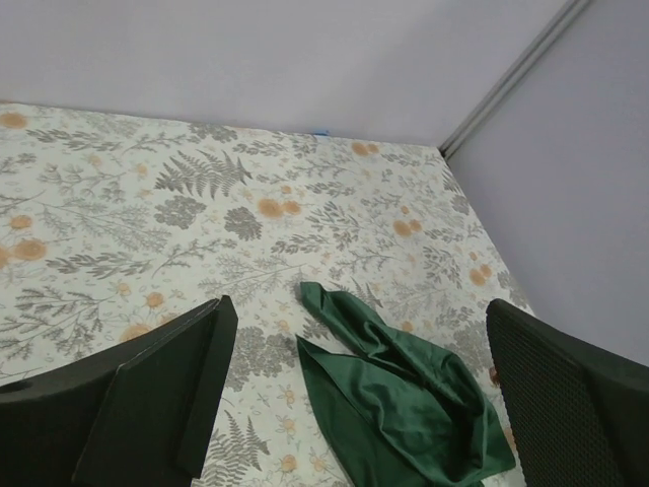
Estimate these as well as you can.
- what depth is the spot at pixel (523,74) at
Report lengths in cm.
- About 90.5 cm from the camera.
- Out of the spot at pixel (289,431) and the spot at pixel (133,203), which is closer in?
- I'd say the spot at pixel (289,431).
- Depth estimate for the spot at pixel (364,361), please. Report lengths in cm.
- It's 58.7 cm away.
- If you measured straight from the spot at pixel (181,110) to the spot at pixel (289,431) with a ruler, what would you get in cm?
- The distance is about 51.9 cm.
- Next, the distance between the spot at pixel (523,74) and the spot at pixel (364,361). Report lengths in cm.
- Around 72.0 cm.
